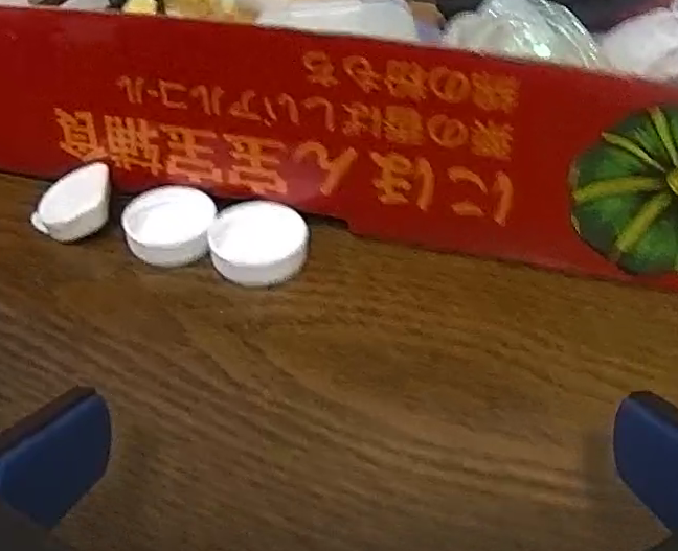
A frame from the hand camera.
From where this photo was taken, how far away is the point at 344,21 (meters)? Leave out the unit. 0.275
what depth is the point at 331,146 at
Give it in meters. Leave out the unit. 0.227
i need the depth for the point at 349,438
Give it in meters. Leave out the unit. 0.190
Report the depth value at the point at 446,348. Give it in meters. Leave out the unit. 0.213
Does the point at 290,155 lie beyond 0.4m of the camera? Nope
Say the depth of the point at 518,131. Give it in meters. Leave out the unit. 0.205
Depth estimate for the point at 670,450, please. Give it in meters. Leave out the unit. 0.111
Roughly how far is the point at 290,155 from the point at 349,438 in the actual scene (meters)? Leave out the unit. 0.089
